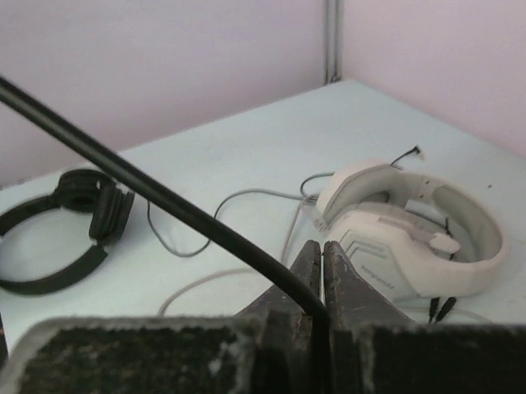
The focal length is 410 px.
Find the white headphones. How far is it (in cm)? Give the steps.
Pixel: (416, 261)
Opposite edges: (330, 180), (485, 286)
Size in pixels = √((485 - 330)² + (286 - 180)²) = 188 px
Physical size ≈ 19.4 cm
Distance = focal length · physical size / size in pixels = 410 · 19.4 / 188 = 42.3 cm
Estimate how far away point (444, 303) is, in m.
0.43
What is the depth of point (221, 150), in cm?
67.5
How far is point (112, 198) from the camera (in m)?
0.47
